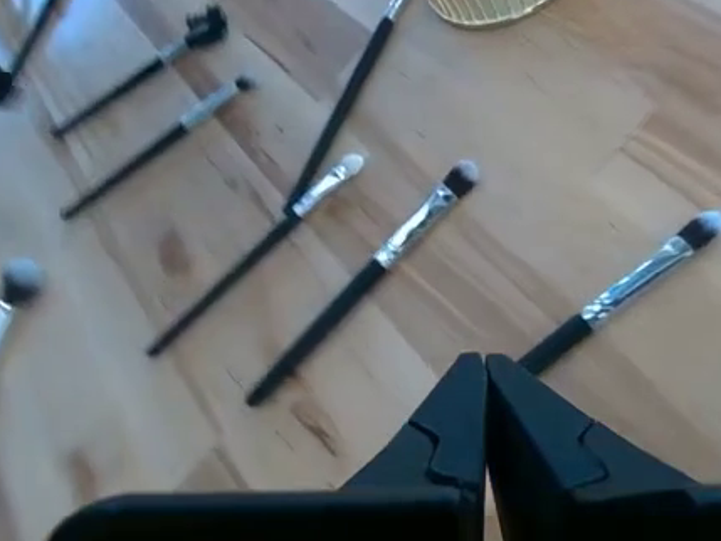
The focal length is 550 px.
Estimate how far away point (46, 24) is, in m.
0.412
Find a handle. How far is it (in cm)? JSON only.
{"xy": [358, 286], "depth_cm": 22.4}
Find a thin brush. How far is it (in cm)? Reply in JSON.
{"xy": [452, 189], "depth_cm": 21.8}
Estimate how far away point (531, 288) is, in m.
0.195
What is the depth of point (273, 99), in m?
0.280
